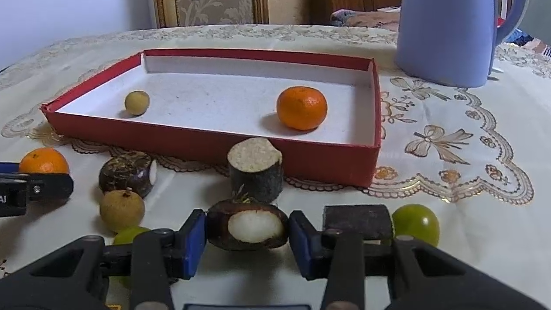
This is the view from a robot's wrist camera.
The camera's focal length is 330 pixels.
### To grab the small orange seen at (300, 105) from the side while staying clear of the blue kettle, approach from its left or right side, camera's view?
left

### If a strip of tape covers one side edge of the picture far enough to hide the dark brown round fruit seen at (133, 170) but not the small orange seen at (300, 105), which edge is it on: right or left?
left

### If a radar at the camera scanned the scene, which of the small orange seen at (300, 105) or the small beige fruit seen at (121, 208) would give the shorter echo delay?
the small beige fruit

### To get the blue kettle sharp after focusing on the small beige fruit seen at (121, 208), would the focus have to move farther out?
yes

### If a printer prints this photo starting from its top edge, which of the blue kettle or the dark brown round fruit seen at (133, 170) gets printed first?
the blue kettle

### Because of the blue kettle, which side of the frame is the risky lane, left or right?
right

